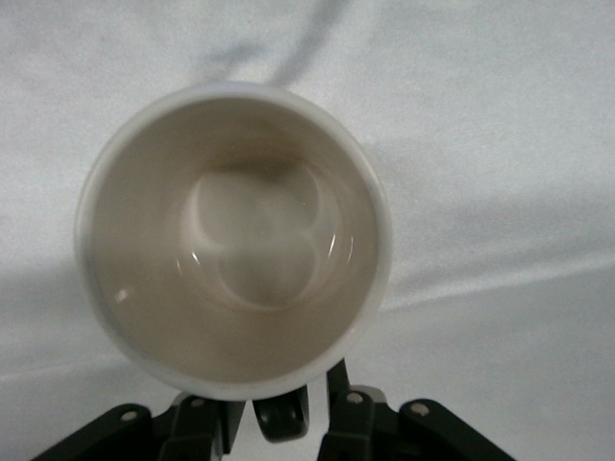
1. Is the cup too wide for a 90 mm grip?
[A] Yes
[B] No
A
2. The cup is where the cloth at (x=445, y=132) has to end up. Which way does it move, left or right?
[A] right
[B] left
B
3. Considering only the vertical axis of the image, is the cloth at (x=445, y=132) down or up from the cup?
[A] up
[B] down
A
